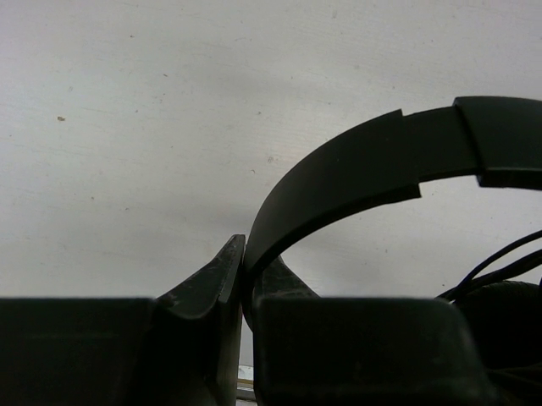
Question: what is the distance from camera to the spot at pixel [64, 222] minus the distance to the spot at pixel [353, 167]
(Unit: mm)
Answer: 240 mm

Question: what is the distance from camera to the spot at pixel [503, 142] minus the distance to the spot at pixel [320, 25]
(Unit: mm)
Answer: -253 mm

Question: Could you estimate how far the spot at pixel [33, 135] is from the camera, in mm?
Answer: 310 mm

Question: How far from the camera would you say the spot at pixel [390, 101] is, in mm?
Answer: 320 mm

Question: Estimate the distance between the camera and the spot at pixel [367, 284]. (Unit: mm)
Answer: 327 mm

